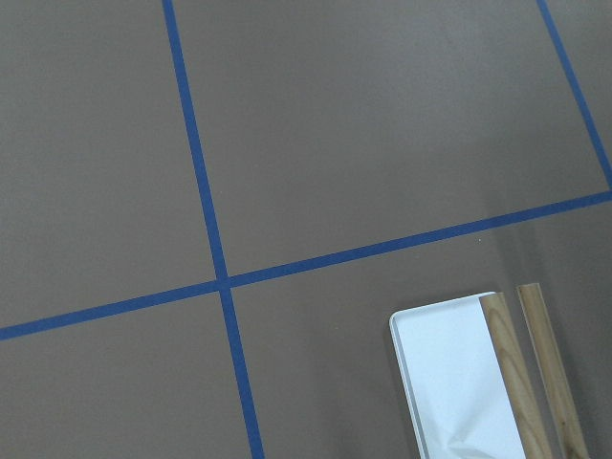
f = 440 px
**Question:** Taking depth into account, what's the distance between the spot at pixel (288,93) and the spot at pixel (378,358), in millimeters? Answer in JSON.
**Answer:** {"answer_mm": 267}

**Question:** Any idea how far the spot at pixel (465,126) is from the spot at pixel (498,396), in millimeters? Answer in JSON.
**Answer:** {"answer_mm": 259}

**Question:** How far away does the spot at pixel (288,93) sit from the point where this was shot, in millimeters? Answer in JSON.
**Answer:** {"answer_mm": 442}

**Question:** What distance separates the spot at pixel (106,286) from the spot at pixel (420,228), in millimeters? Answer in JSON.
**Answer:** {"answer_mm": 289}

